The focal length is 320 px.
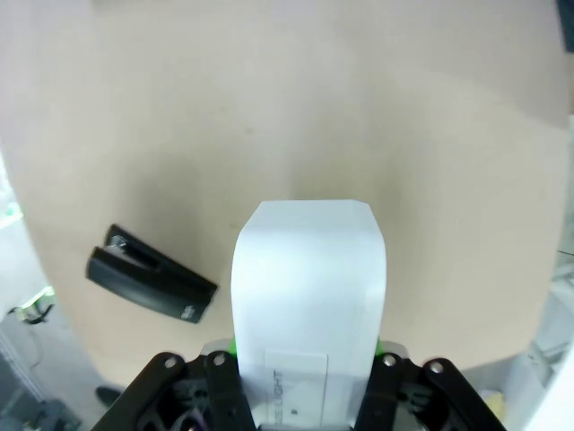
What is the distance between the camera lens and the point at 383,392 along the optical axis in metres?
0.091

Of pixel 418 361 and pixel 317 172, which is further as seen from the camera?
pixel 418 361

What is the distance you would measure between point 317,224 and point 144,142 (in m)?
0.204

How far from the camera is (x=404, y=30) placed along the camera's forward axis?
204mm

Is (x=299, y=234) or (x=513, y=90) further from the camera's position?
(x=513, y=90)

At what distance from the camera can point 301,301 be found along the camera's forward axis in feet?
0.309

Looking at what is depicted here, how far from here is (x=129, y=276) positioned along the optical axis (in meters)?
0.246

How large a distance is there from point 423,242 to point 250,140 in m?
0.171

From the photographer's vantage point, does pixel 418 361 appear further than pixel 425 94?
Yes

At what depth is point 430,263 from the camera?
27.5 centimetres

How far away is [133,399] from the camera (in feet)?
0.286

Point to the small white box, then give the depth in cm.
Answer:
[309,287], 9.3 cm

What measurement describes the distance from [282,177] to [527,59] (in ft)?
0.791

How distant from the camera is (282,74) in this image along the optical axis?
8.82 inches

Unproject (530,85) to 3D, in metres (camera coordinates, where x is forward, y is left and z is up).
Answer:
(0.206, -0.210, 0.118)

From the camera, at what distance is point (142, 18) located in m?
0.209

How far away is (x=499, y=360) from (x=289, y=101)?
388 millimetres

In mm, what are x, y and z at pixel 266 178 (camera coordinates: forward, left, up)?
(255, 17, 35)
